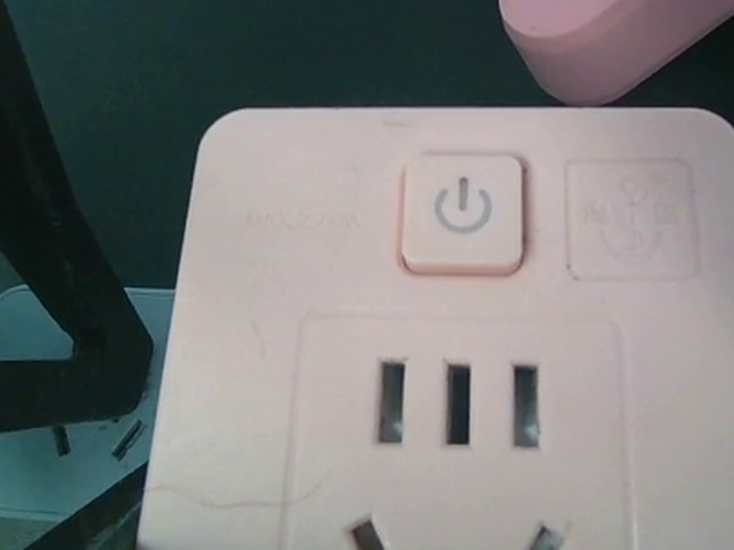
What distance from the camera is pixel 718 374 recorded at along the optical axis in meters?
0.065

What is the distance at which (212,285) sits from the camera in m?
0.075

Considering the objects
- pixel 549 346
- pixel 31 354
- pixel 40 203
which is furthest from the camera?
pixel 31 354

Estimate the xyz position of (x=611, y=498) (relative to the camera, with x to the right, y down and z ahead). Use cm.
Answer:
(2.2, 2.0, 6.3)

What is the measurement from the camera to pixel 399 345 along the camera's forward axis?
0.229ft

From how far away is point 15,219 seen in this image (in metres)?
0.109

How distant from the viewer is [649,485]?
63 mm

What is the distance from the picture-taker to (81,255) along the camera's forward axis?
116 mm

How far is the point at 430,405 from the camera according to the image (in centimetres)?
6.8

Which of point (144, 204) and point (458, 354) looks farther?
point (144, 204)

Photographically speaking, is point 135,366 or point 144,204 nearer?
point 135,366

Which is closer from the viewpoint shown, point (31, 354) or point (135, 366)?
point (135, 366)

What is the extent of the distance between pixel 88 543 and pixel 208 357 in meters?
0.019

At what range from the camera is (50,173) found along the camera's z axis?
106 mm

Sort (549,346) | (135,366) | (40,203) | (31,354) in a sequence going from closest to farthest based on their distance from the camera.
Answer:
(549,346), (40,203), (135,366), (31,354)

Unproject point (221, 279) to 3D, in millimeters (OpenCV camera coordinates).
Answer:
(-15, 0, 75)

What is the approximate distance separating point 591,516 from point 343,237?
0.116 feet

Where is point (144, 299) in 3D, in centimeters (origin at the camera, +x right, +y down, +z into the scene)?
(-5.2, 0.5, 17.6)

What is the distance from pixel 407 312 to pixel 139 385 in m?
0.077

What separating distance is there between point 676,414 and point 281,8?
0.165m

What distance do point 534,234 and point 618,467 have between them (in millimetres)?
24

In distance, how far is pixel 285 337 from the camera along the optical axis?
72 millimetres
